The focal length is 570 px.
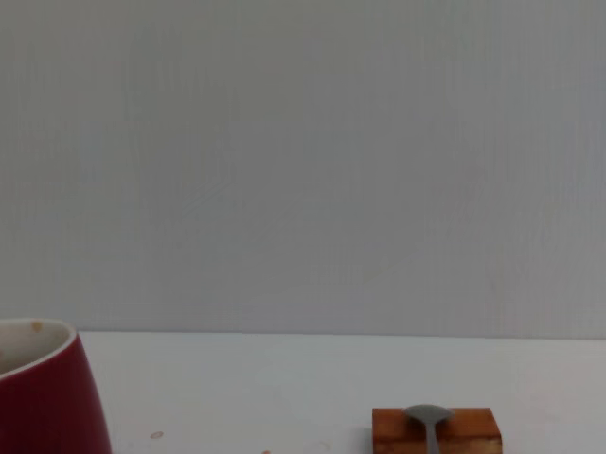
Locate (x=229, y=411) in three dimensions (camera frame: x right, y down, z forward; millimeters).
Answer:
(-47, 109, 342)

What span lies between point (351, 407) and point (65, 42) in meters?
0.34

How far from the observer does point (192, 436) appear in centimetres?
31.6

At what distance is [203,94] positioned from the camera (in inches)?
17.08

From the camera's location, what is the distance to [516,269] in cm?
42.5

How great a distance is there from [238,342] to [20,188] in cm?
22.5

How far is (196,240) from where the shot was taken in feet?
1.53

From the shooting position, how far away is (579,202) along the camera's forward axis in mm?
409

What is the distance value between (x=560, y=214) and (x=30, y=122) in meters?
0.41

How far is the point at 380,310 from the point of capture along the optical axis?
0.45 metres

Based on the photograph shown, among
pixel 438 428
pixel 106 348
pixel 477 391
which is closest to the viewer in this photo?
pixel 438 428

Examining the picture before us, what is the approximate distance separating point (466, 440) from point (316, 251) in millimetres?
210

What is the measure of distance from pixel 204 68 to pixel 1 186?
0.688 feet

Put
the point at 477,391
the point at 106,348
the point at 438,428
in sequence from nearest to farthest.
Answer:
the point at 438,428 → the point at 477,391 → the point at 106,348

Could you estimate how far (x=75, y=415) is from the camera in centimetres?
20.7

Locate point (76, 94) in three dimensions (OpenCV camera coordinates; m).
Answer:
(-0.182, -0.105, 0.452)

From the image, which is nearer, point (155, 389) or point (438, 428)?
point (438, 428)

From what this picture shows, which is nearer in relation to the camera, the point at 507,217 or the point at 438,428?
the point at 438,428

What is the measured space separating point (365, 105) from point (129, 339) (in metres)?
0.27

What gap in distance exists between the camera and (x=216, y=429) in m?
0.32

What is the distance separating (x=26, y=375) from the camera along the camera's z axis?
0.19 meters

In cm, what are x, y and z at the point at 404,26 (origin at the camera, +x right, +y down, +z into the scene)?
(6.6, -14.0, 39.7)

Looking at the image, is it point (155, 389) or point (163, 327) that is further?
point (163, 327)
